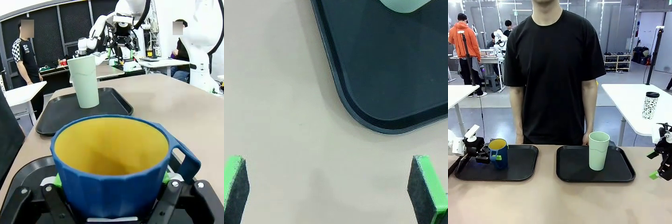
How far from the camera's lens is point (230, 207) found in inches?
4.04

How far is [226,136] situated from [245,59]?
0.08 metres

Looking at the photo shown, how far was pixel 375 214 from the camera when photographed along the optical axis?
11.33 inches

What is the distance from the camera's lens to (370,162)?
0.958 feet

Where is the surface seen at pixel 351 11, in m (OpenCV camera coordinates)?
(0.017, -0.109, 0.300)

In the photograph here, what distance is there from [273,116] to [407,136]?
0.14 m

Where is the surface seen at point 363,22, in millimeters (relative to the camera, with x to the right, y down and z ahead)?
(29, -96, 301)

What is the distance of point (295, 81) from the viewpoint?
28.2cm

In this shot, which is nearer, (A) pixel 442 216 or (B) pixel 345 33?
(A) pixel 442 216

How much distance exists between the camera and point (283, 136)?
0.898 ft

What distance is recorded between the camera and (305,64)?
0.937 ft

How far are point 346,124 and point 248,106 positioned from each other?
9.9 centimetres

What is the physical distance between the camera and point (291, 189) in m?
0.27

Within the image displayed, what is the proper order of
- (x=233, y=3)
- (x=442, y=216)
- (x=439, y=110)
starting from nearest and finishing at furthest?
1. (x=442, y=216)
2. (x=233, y=3)
3. (x=439, y=110)

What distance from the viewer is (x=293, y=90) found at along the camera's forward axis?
0.28 meters

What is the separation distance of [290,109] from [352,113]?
0.06m

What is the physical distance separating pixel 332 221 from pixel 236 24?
0.22 metres

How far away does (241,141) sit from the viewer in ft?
0.86

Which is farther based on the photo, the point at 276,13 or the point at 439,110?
the point at 439,110

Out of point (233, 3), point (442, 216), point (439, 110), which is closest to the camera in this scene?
point (442, 216)

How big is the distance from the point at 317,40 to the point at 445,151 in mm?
189

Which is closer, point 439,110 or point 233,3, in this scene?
point 233,3

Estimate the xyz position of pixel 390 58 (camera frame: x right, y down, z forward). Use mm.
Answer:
(60, -58, 305)
